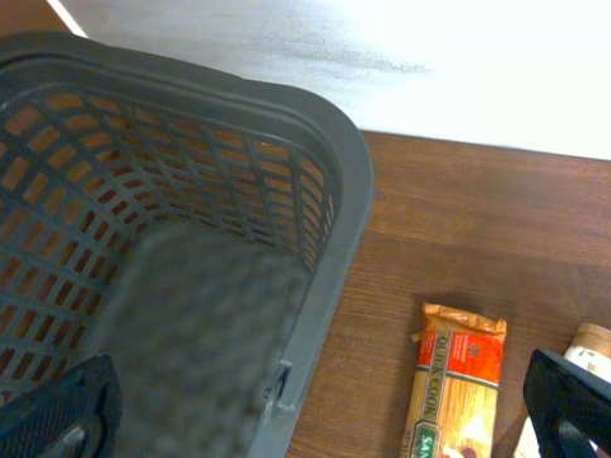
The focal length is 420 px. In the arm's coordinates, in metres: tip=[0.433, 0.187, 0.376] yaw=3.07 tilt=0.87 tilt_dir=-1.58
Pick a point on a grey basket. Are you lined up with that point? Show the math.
Grey basket: pixel (336, 167)
Where the gripper would land if lowered vertically: (347, 403)
Gap right in the picture ≈ -0.001 m
Gap up in the picture ≈ 0.122 m
Picture right, in the arm's axes = (cos(yaw), sin(yaw)) = (cos(3.07), sin(3.07)) = (-0.997, 0.072)
Picture up, in the arm's axes = (-sin(yaw), cos(yaw)) = (-0.072, -0.997)
Move = gap right · picture right + gap up · picture up = -0.001 · (-0.997, 0.072) + 0.122 · (-0.072, -0.997) = (-0.008, -0.122) m
Target = tip + move = (0.433, 0.187) + (-0.008, -0.122) = (0.425, 0.065) m
Distance to move = √((-0.008)² + (-0.122)²) = 0.122 m
Lined up (within 0.02 m)? 0.122 ≥ 0.02, so no
